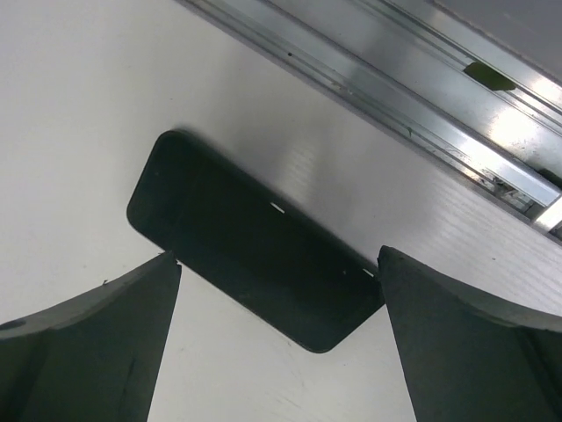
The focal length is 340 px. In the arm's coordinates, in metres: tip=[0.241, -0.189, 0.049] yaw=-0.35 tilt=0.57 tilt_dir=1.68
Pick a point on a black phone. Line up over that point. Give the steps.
Black phone: at (233, 230)
Going straight down, the gripper lands at: (295, 229)
Gap right in the picture ≈ -0.036 m
Gap up in the picture ≈ -0.004 m
Picture right, in the arm's axes = (cos(yaw), sin(yaw)) = (cos(-0.35), sin(-0.35)) = (0.939, -0.343)
Picture up, in the arm's axes = (-sin(yaw), cos(yaw)) = (0.343, 0.939)
Move = gap right * picture right + gap up * picture up = -0.036 * (0.939, -0.343) + (-0.004) * (0.343, 0.939) = (-0.035, 0.009) m
Goal = tip + move = (0.241, -0.189) + (-0.035, 0.009) = (0.206, -0.180) m
Distance to move = sqrt((-0.035)^2 + 0.009^2) = 0.036 m
Already lined up (within 0.02 m)? 0.036 >= 0.02, so no
